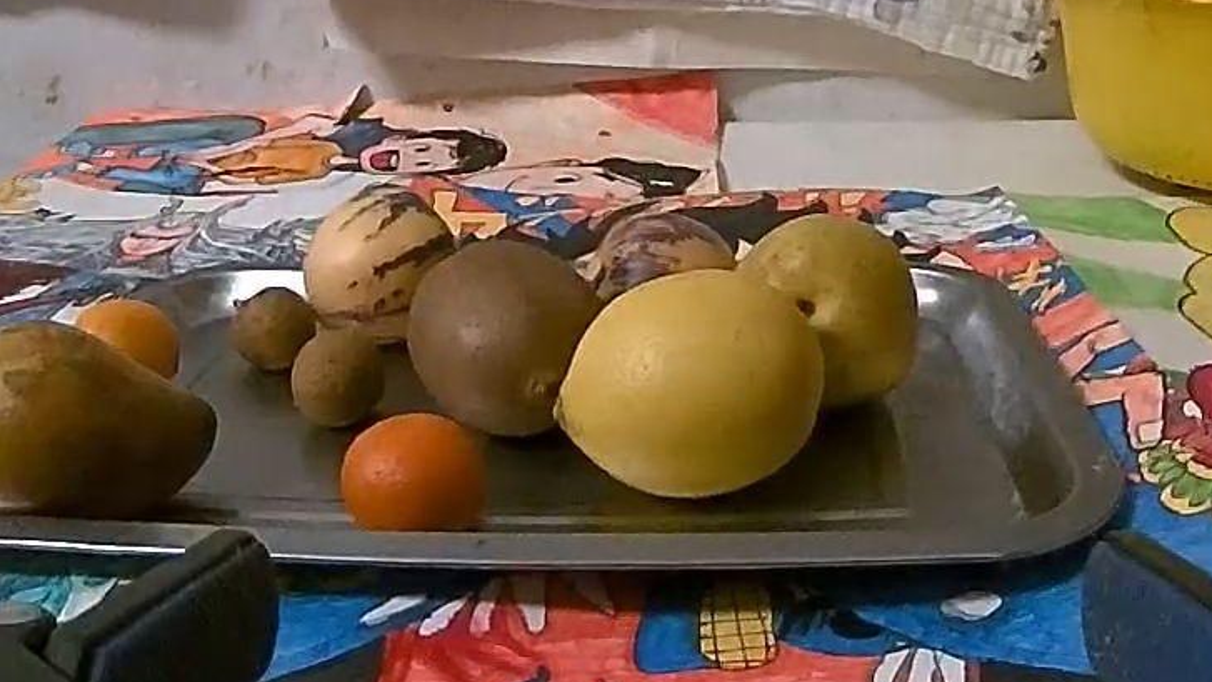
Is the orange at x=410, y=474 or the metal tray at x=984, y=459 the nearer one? The orange.
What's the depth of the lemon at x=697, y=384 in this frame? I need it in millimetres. 283 millimetres.
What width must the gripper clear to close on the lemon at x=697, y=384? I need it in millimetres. 58 millimetres.
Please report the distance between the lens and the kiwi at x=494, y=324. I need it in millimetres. 325 millimetres.
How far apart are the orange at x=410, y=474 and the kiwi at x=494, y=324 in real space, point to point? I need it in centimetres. 6.2 centimetres.
